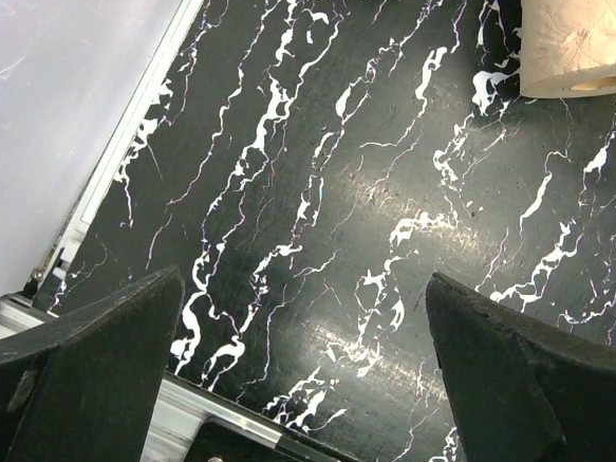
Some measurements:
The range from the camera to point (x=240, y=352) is 0.368 metres.
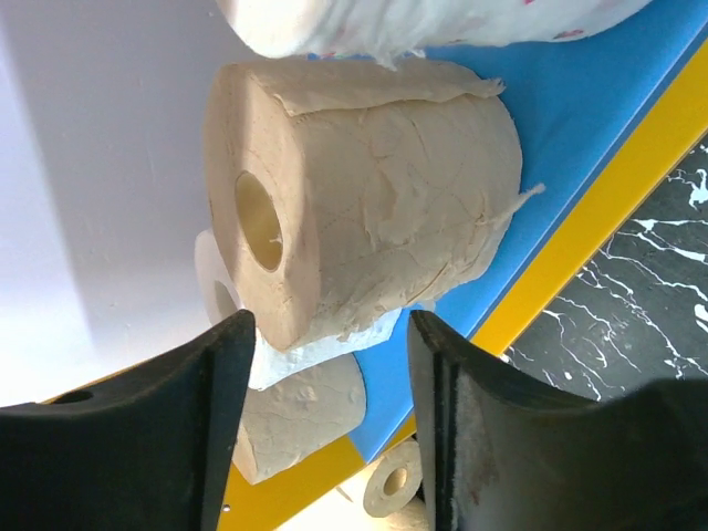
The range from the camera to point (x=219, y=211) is 0.200 metres.
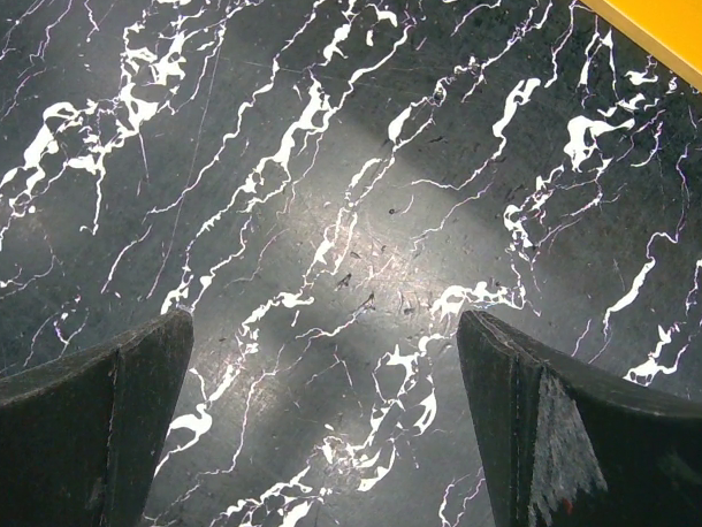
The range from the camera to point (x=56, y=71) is 0.301 metres.
